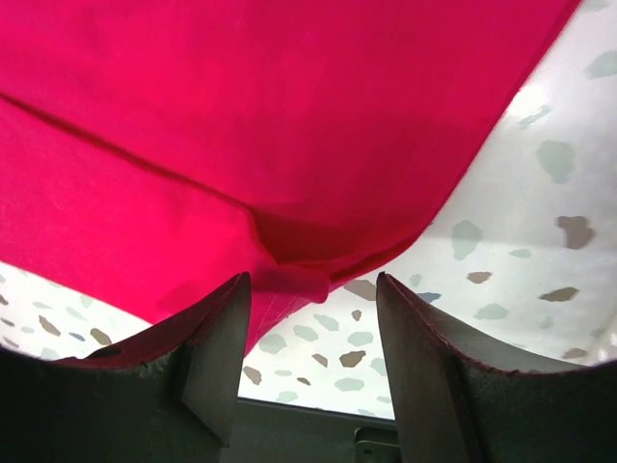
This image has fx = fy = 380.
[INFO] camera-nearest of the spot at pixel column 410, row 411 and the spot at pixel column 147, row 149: The spot at pixel column 410, row 411.
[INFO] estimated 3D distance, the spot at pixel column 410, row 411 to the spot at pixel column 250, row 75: 0.12 m.
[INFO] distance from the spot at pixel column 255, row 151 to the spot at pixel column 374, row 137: 0.05 m.
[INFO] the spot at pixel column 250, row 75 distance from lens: 0.14 m.
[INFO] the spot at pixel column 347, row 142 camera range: 0.15 m.
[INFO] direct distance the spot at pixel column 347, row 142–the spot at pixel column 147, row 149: 0.09 m.
